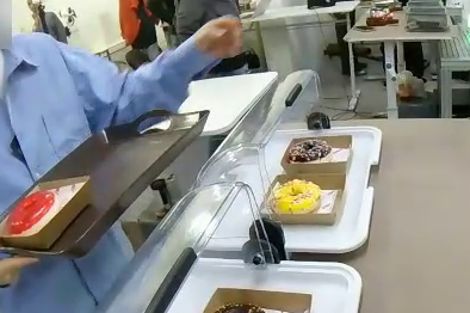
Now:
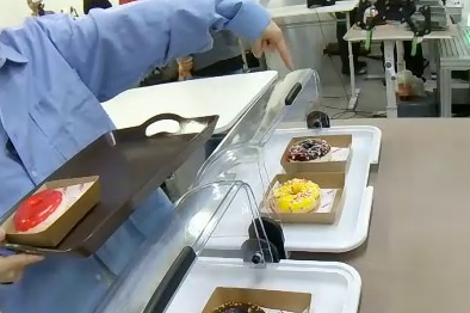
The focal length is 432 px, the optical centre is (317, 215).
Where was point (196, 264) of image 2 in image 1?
[197, 265]
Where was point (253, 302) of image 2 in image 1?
[254, 303]
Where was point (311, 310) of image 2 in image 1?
[312, 310]
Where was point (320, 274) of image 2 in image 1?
[320, 275]
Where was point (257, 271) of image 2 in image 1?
[257, 272]
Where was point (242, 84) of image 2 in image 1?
[243, 85]
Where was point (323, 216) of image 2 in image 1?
[324, 217]
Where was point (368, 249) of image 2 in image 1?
[368, 249]
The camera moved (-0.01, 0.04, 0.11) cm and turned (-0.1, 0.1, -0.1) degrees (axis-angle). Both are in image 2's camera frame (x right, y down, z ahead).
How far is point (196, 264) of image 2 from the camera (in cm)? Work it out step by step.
In image 1: (197, 265)
Lens distortion: small
With the camera's turn undone = (197, 265) rotated by (0.1, -0.1, 0.1) degrees = (196, 264)
Shift in x = 196 - 196 = 0 px, too small to triangulate
Depth ≈ 67.1 cm
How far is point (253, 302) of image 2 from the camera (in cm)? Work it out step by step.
In image 1: (254, 303)
Lens distortion: small
With the camera's turn undone = (254, 303) rotated by (0.1, -0.1, 0.1) degrees = (253, 302)
Shift in x = 253 - 253 = 0 px, too small to triangulate
Depth ≈ 59.0 cm
